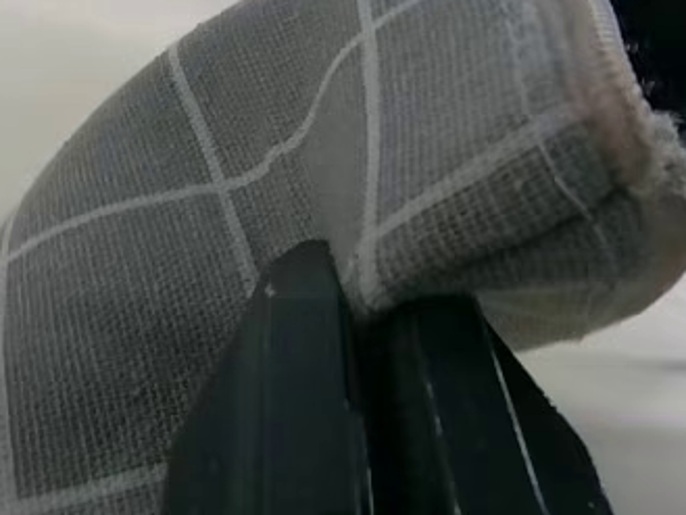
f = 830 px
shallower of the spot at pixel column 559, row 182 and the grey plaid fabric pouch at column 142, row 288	The spot at pixel column 559, row 182.
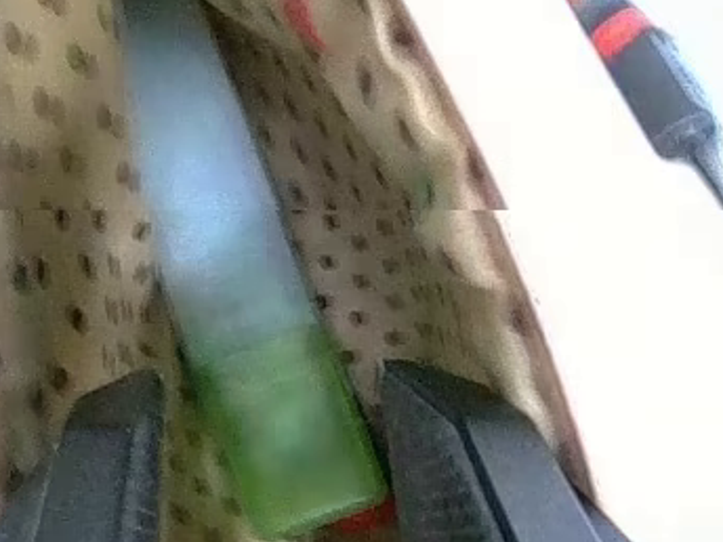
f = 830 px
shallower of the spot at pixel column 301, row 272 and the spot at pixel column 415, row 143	The spot at pixel column 415, row 143.
